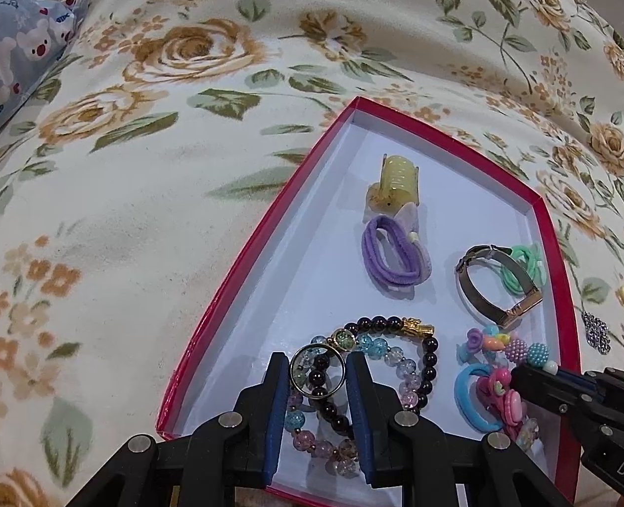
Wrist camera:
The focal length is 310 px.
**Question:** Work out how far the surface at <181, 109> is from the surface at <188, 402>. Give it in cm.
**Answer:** 28.6

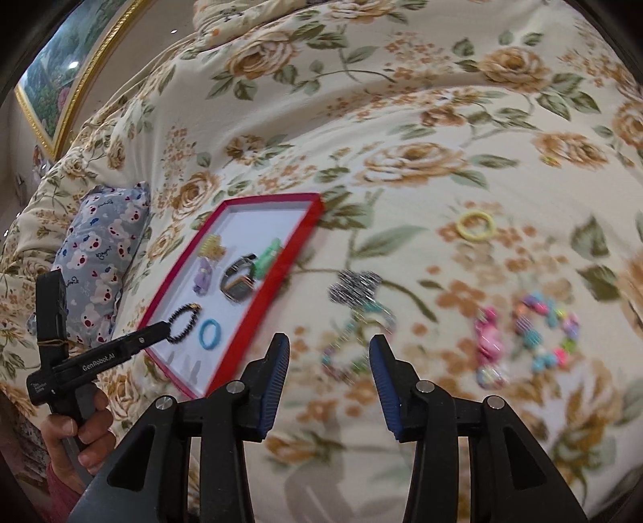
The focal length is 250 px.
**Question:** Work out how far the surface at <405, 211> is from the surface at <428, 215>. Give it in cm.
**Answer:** 2.8

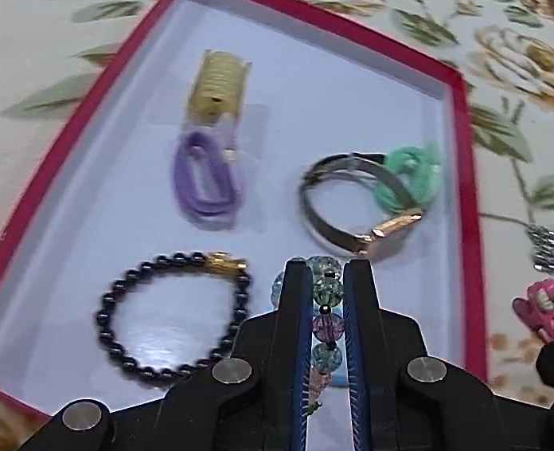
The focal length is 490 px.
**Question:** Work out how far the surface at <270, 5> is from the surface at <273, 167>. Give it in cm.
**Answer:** 13.0

